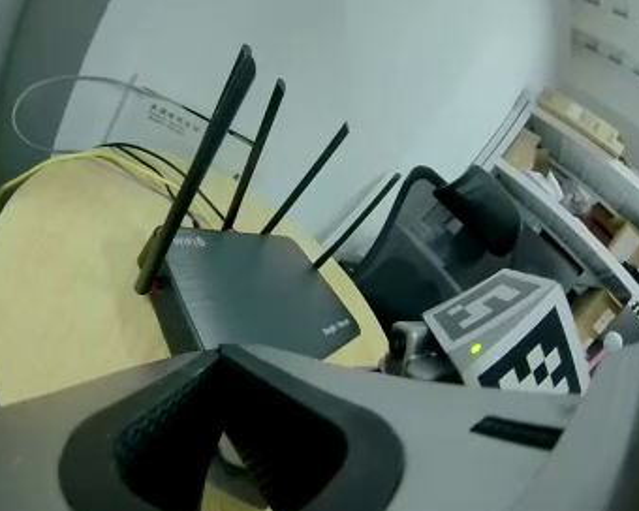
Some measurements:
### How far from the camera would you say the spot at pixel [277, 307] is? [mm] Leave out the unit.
298

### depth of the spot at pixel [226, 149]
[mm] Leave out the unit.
545

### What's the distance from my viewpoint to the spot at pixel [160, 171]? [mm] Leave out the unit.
388

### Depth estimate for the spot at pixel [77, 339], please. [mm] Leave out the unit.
157

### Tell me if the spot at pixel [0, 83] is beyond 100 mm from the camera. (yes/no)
yes

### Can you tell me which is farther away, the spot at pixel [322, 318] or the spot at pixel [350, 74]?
spot at pixel [350, 74]

